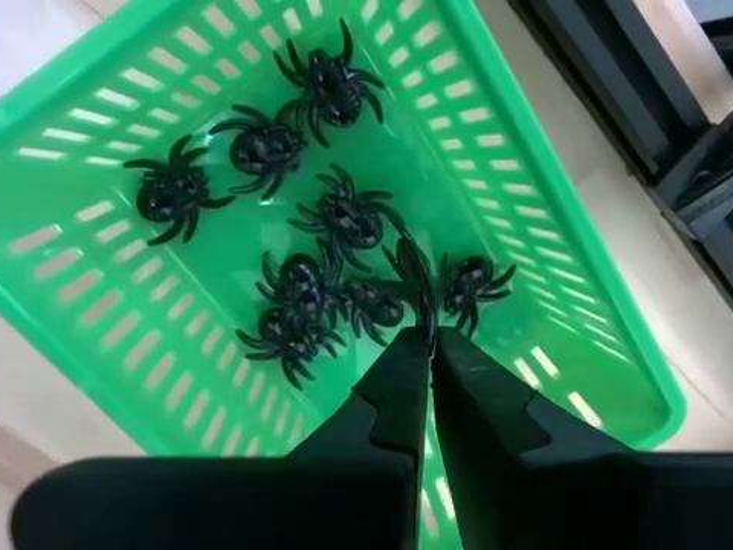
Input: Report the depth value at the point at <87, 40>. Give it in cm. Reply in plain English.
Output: It's roughly 9.2 centimetres from the lens.
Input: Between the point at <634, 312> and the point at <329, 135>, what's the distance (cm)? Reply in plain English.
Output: Roughly 9.8 centimetres.
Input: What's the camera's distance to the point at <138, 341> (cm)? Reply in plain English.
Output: It's about 12.8 centimetres away.
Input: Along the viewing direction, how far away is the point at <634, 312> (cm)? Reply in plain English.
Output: Roughly 11.7 centimetres.
